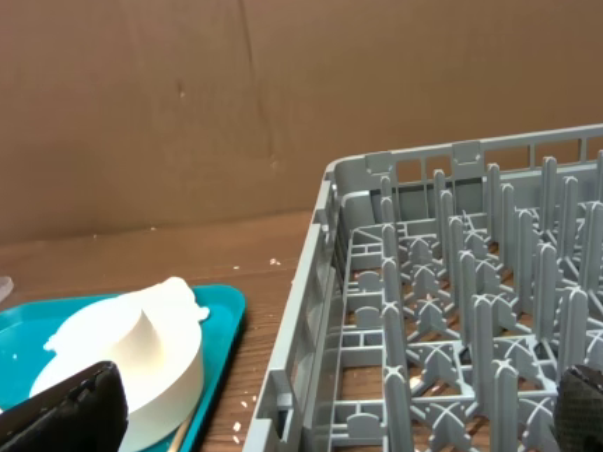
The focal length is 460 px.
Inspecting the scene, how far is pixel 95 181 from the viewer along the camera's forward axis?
68.8 centimetres

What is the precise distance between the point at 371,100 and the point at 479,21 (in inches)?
5.99

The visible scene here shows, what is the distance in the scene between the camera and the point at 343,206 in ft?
1.641

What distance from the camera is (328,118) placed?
1.921 ft

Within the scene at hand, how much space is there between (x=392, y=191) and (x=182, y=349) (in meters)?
0.282

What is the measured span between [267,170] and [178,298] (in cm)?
24.7

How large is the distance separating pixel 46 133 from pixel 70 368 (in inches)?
18.67

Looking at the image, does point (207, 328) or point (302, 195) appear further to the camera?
point (302, 195)

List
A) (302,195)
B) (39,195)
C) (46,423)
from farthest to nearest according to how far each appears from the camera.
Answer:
(39,195), (302,195), (46,423)

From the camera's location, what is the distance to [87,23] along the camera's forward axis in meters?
0.584

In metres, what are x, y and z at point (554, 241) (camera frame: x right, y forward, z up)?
(0.248, 0.425, -0.015)

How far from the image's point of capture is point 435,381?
12.52 inches

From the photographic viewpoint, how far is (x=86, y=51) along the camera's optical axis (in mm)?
600

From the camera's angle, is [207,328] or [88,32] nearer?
[207,328]

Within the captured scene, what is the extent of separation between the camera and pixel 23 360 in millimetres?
457

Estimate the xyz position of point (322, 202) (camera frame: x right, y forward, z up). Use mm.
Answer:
(19, 398, 21)

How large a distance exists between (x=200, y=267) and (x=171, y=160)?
18.0 centimetres

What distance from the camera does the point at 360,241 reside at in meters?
0.503

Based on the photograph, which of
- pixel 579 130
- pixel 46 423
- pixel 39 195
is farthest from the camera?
pixel 39 195

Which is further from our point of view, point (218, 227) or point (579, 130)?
point (218, 227)

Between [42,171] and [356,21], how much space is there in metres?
0.502

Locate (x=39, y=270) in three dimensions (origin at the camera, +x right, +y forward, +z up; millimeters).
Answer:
(-355, 647, -61)

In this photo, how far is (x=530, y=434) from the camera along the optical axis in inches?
9.61
